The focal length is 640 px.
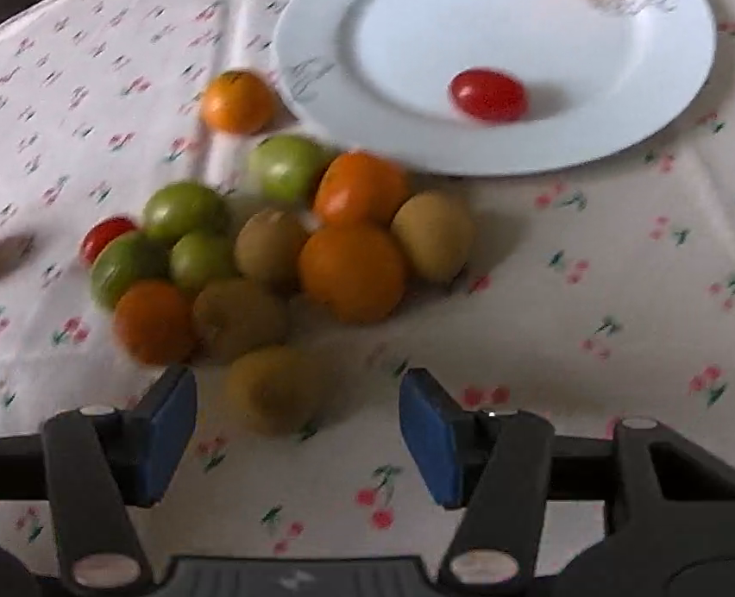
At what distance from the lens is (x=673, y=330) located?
0.182 meters

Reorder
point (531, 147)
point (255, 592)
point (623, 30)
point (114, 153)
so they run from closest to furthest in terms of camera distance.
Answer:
point (255, 592)
point (531, 147)
point (623, 30)
point (114, 153)

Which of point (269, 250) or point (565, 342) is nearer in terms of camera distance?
point (565, 342)

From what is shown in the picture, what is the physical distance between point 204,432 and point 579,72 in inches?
7.98

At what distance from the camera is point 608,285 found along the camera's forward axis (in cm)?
19.7

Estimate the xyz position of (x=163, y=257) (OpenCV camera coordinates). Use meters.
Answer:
(-0.073, -0.014, 0.222)

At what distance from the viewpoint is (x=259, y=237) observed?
0.698ft

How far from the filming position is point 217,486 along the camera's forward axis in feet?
0.618

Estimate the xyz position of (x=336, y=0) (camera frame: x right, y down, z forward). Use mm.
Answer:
(-14, -151, 301)

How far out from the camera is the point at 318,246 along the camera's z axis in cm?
19.9

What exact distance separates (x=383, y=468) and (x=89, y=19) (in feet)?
1.207

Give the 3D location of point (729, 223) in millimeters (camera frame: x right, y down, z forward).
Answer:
(127, -23, 198)

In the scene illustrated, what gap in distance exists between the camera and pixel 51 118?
1.066 ft

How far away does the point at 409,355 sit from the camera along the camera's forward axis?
20.0 cm

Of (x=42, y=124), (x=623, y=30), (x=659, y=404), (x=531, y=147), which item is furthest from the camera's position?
(x=42, y=124)

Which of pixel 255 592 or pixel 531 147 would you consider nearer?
pixel 255 592

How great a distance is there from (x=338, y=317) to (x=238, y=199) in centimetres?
8.1

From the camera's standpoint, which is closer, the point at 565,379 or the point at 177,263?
the point at 565,379

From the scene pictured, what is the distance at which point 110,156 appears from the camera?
0.292m

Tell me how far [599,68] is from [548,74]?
0.023 m

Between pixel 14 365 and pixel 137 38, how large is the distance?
0.222m

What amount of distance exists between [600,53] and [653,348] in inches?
5.45

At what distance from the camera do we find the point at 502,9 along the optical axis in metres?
0.279
